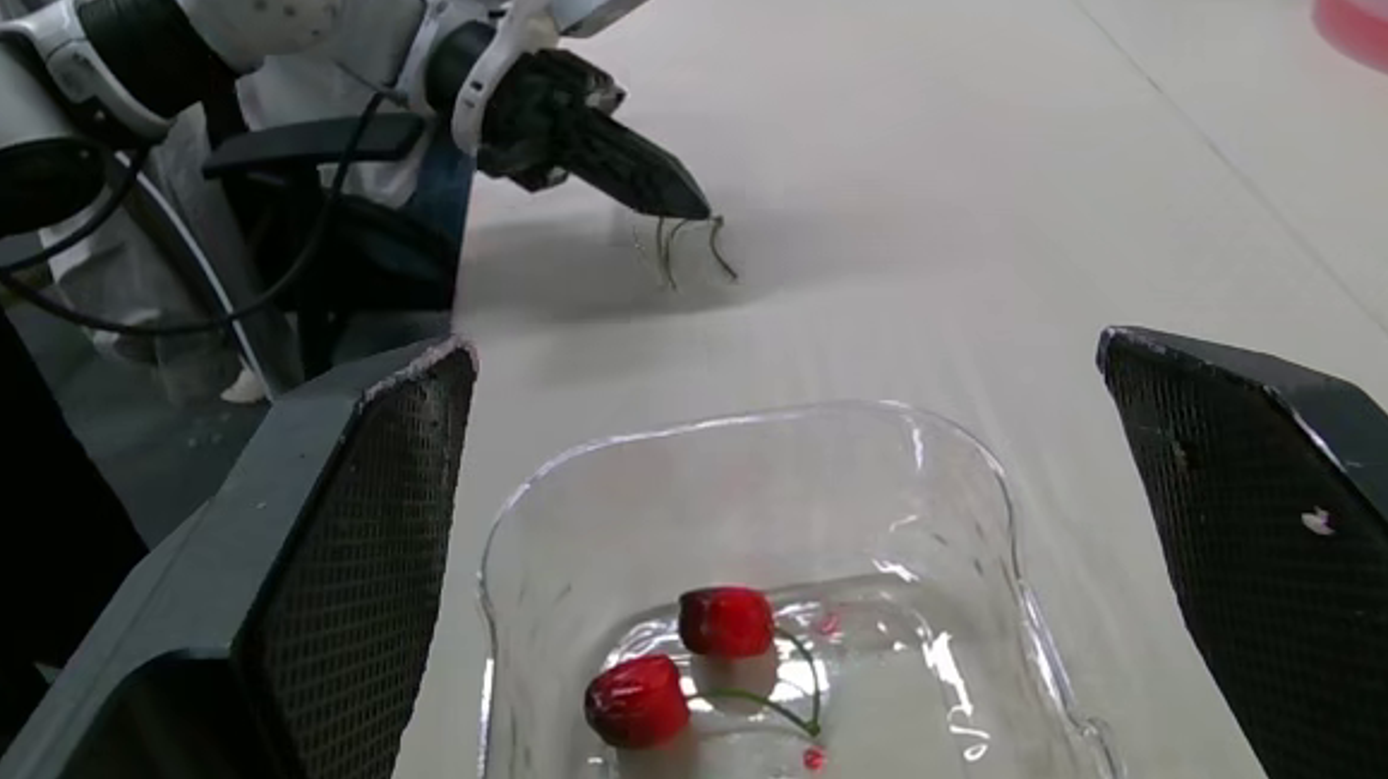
Find the distance between the green stem located at (x=720, y=693) and the camera. In inches, please.
12.1 inches
Tell me the width of the red cherry located at (x=636, y=703) in the real world. In inches, please.
1.2 inches
Between the green stem located at (x=720, y=693) and the red cherry located at (x=636, y=703), how far is it in inches?
1.3 inches
